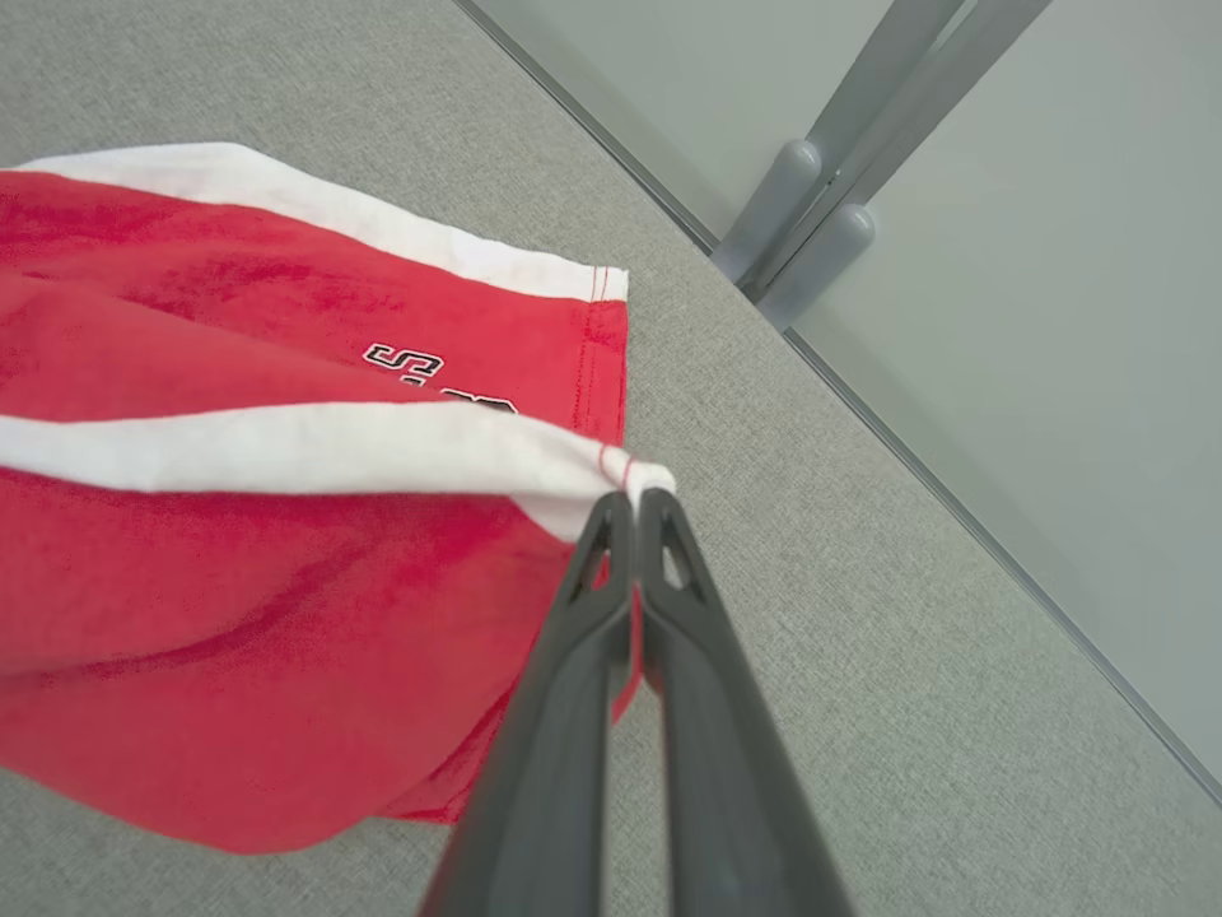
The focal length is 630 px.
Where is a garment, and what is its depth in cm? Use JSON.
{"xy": [211, 456], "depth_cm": 17.7}
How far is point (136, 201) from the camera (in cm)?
23.7
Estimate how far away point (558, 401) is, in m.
0.260
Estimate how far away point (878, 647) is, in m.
0.271
